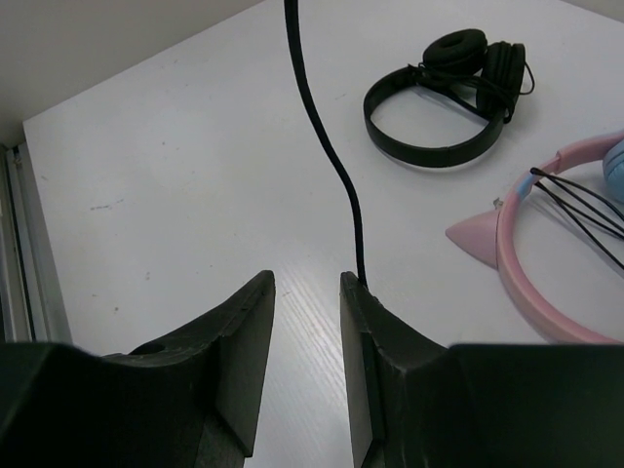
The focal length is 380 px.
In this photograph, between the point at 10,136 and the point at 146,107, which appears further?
the point at 10,136

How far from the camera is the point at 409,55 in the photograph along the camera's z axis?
490 mm

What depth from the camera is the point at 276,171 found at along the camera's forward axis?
1.366 ft

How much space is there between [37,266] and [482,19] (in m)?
0.62

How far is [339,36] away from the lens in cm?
54.1

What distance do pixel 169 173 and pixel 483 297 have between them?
1.177 feet

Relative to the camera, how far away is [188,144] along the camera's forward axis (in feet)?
1.53

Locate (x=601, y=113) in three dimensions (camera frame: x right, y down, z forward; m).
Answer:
(0.283, -0.119, 0.382)

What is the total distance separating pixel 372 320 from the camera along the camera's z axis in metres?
0.10

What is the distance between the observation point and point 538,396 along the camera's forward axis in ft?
0.10

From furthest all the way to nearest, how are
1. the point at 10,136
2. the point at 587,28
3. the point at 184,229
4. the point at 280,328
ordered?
the point at 10,136 → the point at 587,28 → the point at 184,229 → the point at 280,328

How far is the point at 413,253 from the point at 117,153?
0.39 m

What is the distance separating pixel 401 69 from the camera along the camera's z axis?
1.432 ft

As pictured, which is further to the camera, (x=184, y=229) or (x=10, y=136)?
(x=10, y=136)

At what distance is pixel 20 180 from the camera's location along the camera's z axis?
1.688 ft

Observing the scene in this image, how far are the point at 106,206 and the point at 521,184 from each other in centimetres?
42.7

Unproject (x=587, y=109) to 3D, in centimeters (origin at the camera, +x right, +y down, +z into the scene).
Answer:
(27.4, -12.5, 38.8)
